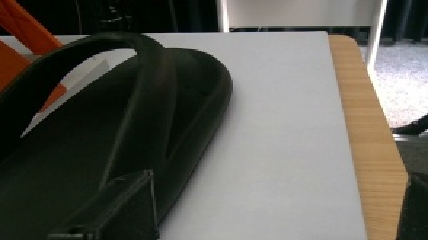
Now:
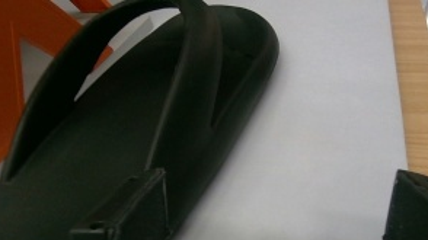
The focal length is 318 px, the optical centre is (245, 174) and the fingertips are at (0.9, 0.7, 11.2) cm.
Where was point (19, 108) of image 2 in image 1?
out of view
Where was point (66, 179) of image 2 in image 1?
[7, 217]
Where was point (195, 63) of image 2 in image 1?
[149, 96]
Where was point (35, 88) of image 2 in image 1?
out of view
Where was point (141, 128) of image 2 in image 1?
[94, 162]
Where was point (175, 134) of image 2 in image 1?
[128, 165]
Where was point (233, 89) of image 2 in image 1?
[188, 122]
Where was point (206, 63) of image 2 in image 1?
[160, 97]
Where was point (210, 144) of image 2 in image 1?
[166, 175]
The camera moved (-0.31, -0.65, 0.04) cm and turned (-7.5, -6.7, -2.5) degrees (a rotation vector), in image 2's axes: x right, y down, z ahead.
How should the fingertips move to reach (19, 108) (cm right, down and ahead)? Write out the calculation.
In image 1: out of view, so can't triangulate
Estimated depth ≈ 19.0 cm
Right of the camera ≈ -13.7 cm
Down from the camera ≈ -4.0 cm
From the fingertips = (right, down, depth) - fingertips = (-13.7, -4.0, 19.0) - (0.9, 0.7, 11.2) = (-14.6, -4.7, 7.8) cm
Between the fingers? no
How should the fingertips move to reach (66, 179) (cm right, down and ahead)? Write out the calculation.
In image 1: (7, 217)
Lens distortion: small
Without the rotation = (7, 217) rotated by (7.5, 6.7, 2.5) degrees = (61, 165)
Parallax in y = 165 - 179 = -14 px
Pixels from centre = 165 - 174 = -9 px
Depth = (focal length * move down - pixels from centre * move ahead) / parallax = (318 * (-0.65) - (-9) * 0.04) / (-14) = (-206.7 - (-0.36)) / (-14) = -206.34 / (-14) = 14.7 cm
Right of the camera = (x - centre x) * depth / focal length = (66 - 245) * 14.7 / 318 = -8.3 cm
Down from the camera = (y - centre y) * depth / focal length = (179 - 174) * 14.7 / 318 = 0.2 cm
From the fingertips = (right, down, depth) - fingertips = (-8.3, 0.2, 14.7) - (0.9, 0.7, 11.2) = (-9.2, -0.5, 3.5) cm
Between the fingers? no
